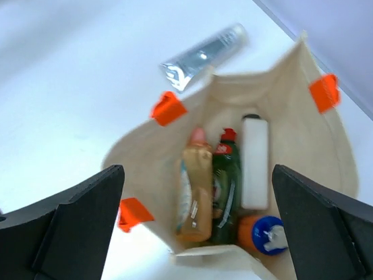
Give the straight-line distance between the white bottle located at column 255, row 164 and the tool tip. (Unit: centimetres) 31.8
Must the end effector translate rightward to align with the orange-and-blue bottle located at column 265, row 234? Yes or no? Yes
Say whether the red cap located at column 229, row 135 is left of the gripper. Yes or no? No
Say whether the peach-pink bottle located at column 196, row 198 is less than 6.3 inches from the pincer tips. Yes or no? No
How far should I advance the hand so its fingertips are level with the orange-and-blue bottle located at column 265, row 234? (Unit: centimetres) 5.4
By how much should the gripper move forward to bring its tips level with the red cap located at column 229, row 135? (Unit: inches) 9.1
